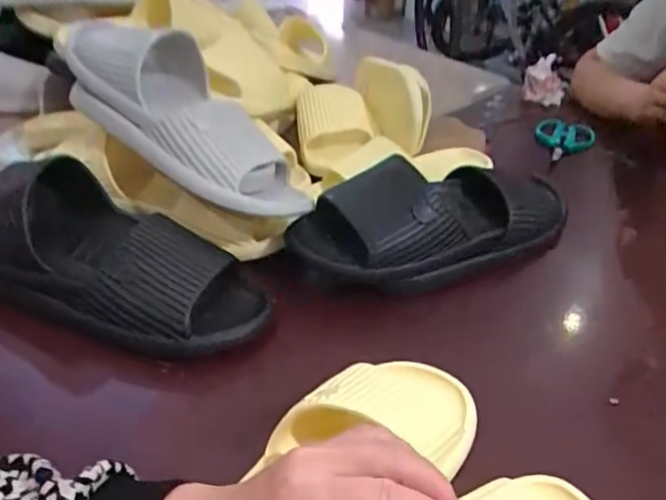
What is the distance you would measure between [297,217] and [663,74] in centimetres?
56.7

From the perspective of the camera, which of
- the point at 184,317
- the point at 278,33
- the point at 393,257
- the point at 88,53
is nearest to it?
the point at 184,317

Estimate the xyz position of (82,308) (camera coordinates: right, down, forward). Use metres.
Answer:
(-0.211, 0.049, 0.477)

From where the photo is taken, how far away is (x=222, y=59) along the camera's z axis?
89.5cm

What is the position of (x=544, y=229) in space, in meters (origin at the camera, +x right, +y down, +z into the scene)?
(0.213, -0.021, 0.575)

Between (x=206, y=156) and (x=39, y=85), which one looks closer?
(x=206, y=156)

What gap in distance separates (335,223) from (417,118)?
35.4 centimetres

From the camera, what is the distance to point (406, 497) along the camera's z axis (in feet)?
0.85

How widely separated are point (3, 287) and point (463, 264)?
426 mm

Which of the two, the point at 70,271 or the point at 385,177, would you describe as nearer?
the point at 70,271

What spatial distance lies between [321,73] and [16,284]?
27.71 inches

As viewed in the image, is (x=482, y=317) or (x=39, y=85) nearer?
(x=482, y=317)

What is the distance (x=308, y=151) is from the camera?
772 millimetres

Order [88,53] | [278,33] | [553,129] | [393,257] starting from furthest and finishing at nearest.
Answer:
[278,33] → [553,129] → [88,53] → [393,257]

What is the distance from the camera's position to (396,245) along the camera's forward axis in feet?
1.71

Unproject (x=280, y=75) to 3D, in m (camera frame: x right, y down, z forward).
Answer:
(-0.075, -0.247, 0.804)

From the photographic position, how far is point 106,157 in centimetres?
58.3

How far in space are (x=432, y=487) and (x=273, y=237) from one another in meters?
0.35

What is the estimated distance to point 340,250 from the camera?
0.53m

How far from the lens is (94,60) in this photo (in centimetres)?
57.4

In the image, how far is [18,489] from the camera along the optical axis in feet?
1.03

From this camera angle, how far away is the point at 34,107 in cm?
78.6

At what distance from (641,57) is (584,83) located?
9.7cm
